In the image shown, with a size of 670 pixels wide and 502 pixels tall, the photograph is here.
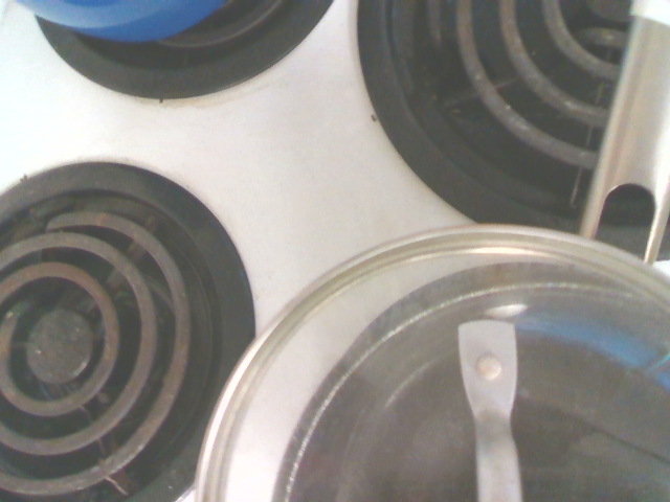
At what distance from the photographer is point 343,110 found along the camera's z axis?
0.310m

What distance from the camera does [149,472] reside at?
0.928ft

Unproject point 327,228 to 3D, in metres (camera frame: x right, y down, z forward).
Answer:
(-0.004, -0.008, 0.298)

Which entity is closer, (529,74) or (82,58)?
(529,74)

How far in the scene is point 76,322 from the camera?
30.2 centimetres

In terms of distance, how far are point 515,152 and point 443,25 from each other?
0.071 meters

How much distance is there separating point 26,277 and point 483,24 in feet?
0.814

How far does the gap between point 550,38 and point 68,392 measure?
0.888 ft

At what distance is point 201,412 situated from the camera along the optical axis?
285 millimetres

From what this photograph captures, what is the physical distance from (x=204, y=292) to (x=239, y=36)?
0.129 m

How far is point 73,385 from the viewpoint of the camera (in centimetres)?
29.6

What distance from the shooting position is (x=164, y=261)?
0.296 m

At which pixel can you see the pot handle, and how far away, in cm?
(631, 126), 18.5 cm

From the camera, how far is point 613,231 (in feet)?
0.869

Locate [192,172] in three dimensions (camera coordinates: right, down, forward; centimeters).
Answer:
(-7.2, -3.7, 31.7)

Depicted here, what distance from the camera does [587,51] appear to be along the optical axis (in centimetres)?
27.3
